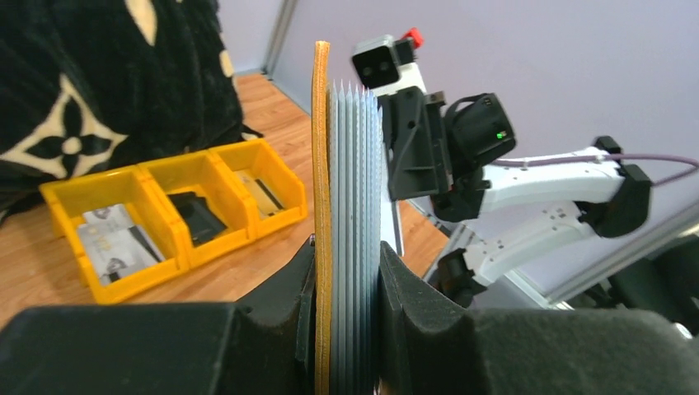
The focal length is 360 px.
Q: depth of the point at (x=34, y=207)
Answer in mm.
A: 511 millimeters
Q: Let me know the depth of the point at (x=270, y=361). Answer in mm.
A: 54 millimeters
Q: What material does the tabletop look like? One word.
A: Wood
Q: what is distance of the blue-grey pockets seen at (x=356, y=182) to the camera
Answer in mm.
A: 97 millimeters
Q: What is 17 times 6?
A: It's 102
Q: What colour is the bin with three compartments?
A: The bin is yellow.
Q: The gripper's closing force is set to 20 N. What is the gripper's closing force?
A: The gripper's closing force is 20 N.
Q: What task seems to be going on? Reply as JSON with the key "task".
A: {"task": "gripping a thin pleated object"}
